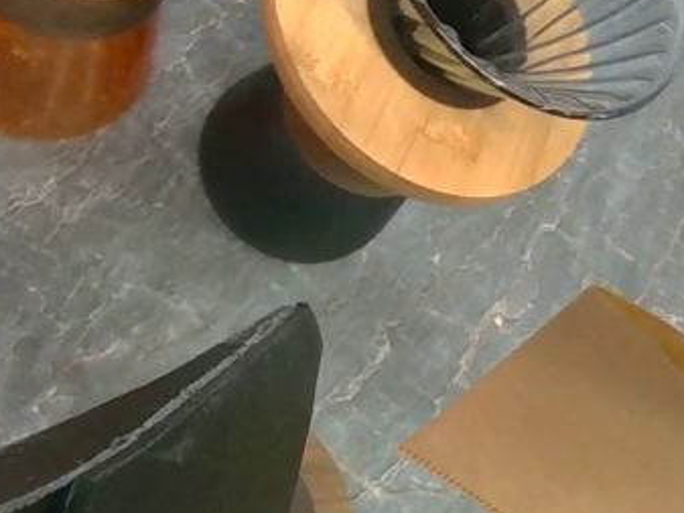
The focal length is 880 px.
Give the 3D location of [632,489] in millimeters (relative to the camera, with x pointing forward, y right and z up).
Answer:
(171, 58, -47)

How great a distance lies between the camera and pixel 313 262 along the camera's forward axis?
401 millimetres

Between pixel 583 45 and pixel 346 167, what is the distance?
0.305 ft

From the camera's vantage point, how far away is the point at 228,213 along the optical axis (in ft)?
1.269

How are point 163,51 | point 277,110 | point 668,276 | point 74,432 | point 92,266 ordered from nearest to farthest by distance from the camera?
1. point 74,432
2. point 277,110
3. point 92,266
4. point 163,51
5. point 668,276

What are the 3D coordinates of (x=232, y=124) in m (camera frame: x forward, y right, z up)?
(0.373, -0.042, 0.054)

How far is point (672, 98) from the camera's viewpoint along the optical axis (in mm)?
532

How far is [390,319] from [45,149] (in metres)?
0.158

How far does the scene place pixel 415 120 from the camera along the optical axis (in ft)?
0.892

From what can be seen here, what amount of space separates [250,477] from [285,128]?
0.226 metres

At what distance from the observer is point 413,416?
40.7cm

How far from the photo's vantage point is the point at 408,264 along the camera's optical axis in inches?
16.72

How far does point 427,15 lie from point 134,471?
15.1cm

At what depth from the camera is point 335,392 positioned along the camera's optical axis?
396 millimetres

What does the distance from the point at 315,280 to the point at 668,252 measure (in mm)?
224

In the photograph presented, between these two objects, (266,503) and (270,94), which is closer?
(266,503)

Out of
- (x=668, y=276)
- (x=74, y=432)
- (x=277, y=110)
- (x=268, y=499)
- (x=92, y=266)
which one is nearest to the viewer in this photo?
(x=74, y=432)

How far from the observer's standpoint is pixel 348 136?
10.31 inches

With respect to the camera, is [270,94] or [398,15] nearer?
[398,15]

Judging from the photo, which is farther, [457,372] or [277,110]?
[457,372]

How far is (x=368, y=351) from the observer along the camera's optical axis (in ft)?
1.334

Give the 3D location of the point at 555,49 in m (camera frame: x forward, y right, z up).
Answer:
(0.281, 0.070, 0.069)

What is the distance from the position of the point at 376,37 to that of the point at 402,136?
0.033 m
